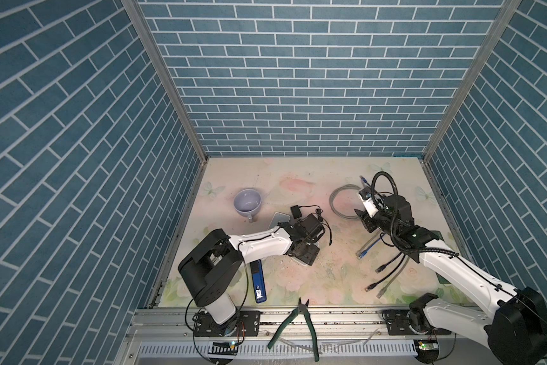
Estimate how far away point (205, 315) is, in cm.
75.9
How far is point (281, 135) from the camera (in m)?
1.181
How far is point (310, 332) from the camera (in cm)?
73.0
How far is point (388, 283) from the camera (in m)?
0.833
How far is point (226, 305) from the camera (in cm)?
59.7
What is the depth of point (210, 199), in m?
1.074
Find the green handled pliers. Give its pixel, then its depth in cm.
(301, 307), 78.0 cm
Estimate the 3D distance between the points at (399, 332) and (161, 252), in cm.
90.3
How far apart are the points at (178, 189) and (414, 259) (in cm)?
97.5
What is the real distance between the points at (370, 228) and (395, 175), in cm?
51.3
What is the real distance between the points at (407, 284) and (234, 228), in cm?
69.4
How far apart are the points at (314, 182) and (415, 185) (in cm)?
48.4
